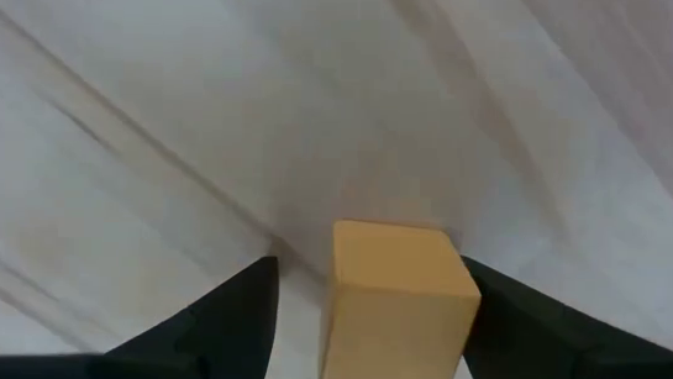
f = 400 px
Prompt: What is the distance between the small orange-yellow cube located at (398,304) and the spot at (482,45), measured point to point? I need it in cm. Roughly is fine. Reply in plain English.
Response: The direct distance between the small orange-yellow cube located at (398,304) and the spot at (482,45) works out to 6 centimetres.

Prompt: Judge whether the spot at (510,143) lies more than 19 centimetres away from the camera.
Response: no

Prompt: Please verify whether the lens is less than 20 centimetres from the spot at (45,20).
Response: yes

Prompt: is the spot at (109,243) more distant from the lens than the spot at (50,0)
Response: yes

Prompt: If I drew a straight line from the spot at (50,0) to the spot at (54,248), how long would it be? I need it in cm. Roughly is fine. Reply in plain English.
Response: From the spot at (50,0) to the spot at (54,248) it is 6 centimetres.

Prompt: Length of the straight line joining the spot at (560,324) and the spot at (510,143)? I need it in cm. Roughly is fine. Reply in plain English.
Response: Measured in 3D, the distance from the spot at (560,324) to the spot at (510,143) is 5 centimetres.

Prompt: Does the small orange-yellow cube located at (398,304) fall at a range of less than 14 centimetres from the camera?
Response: yes

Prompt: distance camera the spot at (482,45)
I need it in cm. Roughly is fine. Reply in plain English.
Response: The distance from the camera to the spot at (482,45) is 9 centimetres.

